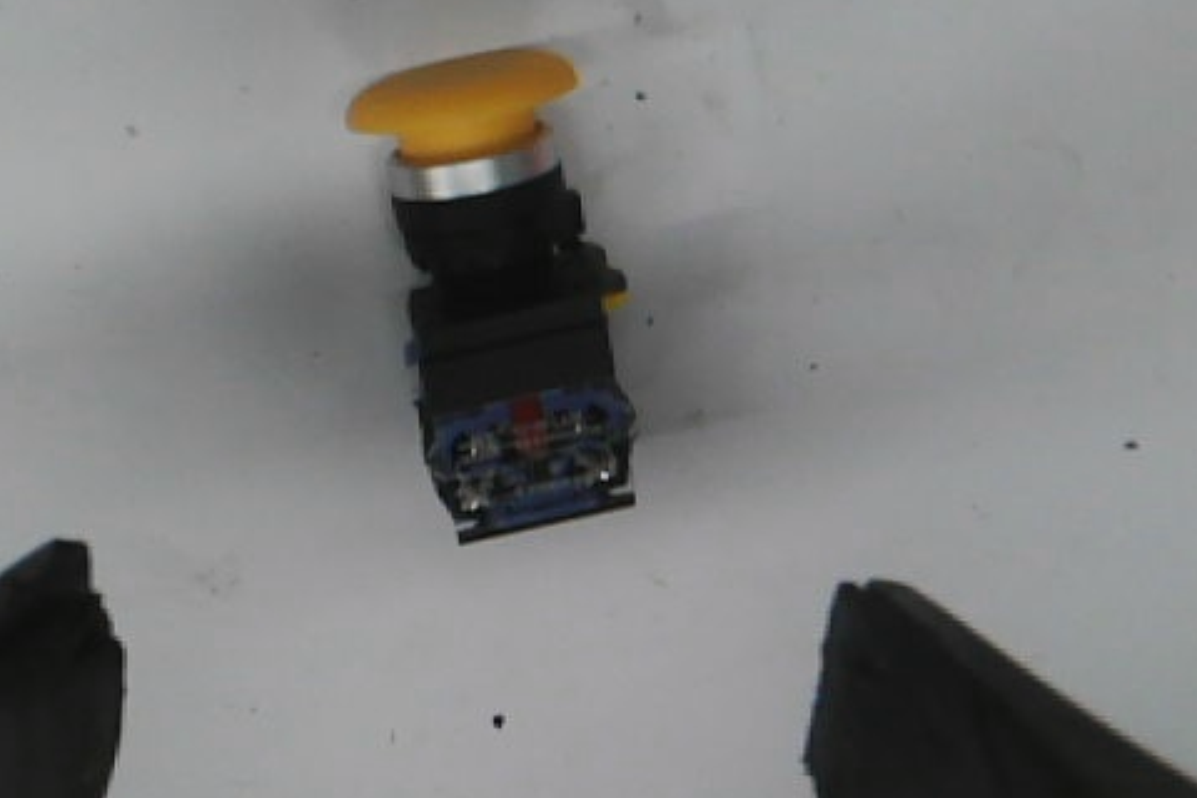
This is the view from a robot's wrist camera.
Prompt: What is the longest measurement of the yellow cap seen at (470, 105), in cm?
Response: Roughly 3.6 centimetres.

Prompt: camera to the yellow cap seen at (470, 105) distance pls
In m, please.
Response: About 0.187 metres.

